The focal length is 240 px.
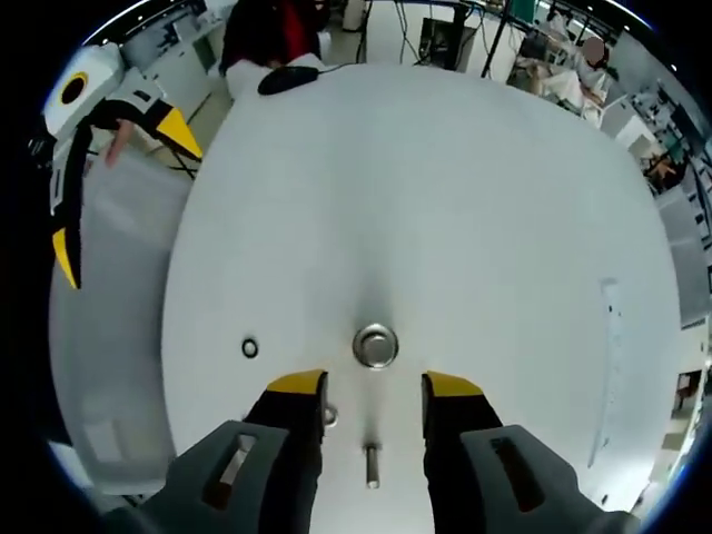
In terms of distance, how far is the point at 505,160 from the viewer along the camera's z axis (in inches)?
9.85

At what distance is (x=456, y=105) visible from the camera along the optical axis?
28.4cm

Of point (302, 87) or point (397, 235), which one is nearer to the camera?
point (397, 235)

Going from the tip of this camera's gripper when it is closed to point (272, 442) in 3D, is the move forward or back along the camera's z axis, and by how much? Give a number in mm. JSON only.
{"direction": "back", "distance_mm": 71}

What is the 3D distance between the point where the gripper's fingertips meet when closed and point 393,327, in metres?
0.075

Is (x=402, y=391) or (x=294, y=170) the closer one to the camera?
(x=402, y=391)

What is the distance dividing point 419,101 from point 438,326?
0.318m

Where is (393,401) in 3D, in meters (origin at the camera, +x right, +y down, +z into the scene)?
(0.024, 0.109, 0.178)

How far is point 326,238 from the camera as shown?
0.220 m

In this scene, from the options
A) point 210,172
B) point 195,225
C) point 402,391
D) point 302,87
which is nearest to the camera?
point 402,391

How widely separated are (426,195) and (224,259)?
222 mm

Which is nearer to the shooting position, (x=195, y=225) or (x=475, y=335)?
(x=475, y=335)

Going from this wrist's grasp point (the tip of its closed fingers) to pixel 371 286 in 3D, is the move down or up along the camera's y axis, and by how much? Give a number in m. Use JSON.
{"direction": "up", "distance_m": 0.049}

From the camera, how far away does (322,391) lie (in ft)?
0.290

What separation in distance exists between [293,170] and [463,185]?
193 mm

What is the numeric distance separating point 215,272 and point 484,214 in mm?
292

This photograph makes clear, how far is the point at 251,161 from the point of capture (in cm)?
25.2

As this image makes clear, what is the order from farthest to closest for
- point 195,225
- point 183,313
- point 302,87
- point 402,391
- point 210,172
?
point 302,87 → point 210,172 → point 195,225 → point 183,313 → point 402,391

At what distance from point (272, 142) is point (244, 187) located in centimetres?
7.5

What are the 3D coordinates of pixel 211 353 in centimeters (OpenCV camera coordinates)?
(-15.1, 8.1, 18.9)

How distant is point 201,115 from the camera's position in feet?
4.066

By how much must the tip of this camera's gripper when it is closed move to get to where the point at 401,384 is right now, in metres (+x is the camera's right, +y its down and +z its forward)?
(0.027, 0.033, 0.056)

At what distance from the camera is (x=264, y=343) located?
0.633 feet

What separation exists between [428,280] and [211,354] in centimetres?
22.2

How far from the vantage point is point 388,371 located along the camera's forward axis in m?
0.185

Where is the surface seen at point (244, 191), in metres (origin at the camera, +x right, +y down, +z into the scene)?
(-0.140, -0.093, 0.239)

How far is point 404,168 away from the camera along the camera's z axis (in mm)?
243
